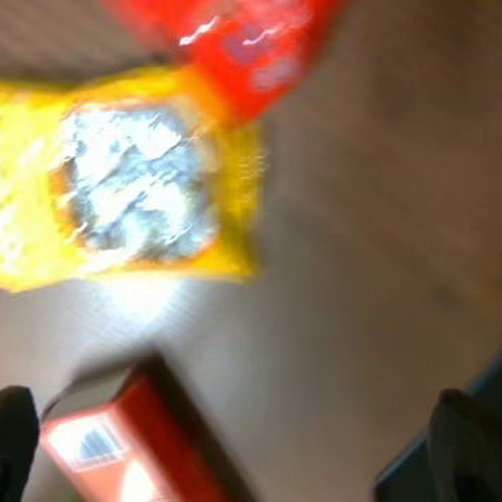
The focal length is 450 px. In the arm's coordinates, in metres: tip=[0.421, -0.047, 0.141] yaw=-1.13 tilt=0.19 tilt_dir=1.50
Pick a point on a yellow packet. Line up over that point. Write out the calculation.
Yellow packet: at (108, 181)
Where the gripper would land: (276, 215)
Offset right in the image ~ -0.080 m
Offset up in the image ~ 0.019 m
Image right, in the arm's axes = (cos(yaw), sin(yaw)) = (cos(-1.13), sin(-1.13)) = (0.427, -0.904)
Image up, in the arm's axes = (-sin(yaw), cos(yaw)) = (0.904, 0.427)
Move = offset right * image right + offset up * image up = -0.080 * (0.427, -0.904) + 0.019 * (0.904, 0.427) = (-0.017, 0.080) m
New position = tip + move = (0.421, -0.047) + (-0.017, 0.080) = (0.404, 0.033) m
Distance to move = sqrt((-0.017)**2 + 0.080**2) = 0.082 m
Lined up before moving (within 0.02 m)? 0.082 >= 0.02, so no
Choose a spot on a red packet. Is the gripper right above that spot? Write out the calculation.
Red packet: at (233, 34)
Where the gripper would land: (276, 215)
Offset right in the image ~ -0.020 m
Offset up in the image ~ 0.082 m
Image right, in the arm's axes = (cos(yaw), sin(yaw)) = (cos(-1.13), sin(-1.13)) = (0.427, -0.904)
Image up, in the arm's axes = (-sin(yaw), cos(yaw)) = (0.904, 0.427)
Move = offset right * image right + offset up * image up = -0.020 * (0.427, -0.904) + 0.082 * (0.904, 0.427) = (0.066, 0.053) m
New position = tip + move = (0.421, -0.047) + (0.066, 0.053) = (0.487, 0.006) m
Distance to move = sqrt(0.066**2 + 0.053**2) = 0.085 m
Lined up (within 0.02 m)? 0.085 >= 0.02, so no
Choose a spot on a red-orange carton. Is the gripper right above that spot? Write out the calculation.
Red-orange carton: at (128, 439)
Where the gripper would land: (276, 215)
Offset right in the image ~ -0.076 m
Offset up in the image ~ -0.127 m
Image right, in the arm's axes = (cos(yaw), sin(yaw)) = (cos(-1.13), sin(-1.13)) = (0.427, -0.904)
Image up, in the arm's axes = (-sin(yaw), cos(yaw)) = (0.904, 0.427)
Move = offset right * image right + offset up * image up = -0.076 * (0.427, -0.904) + (-0.127) * (0.904, 0.427) = (-0.147, 0.014) m
New position = tip + move = (0.421, -0.047) + (-0.147, 0.014) = (0.274, -0.033) m
Distance to move = sqrt((-0.147)**2 + 0.014**2) = 0.148 m
Lined up (within 0.02 m)? 0.148 >= 0.02, so no
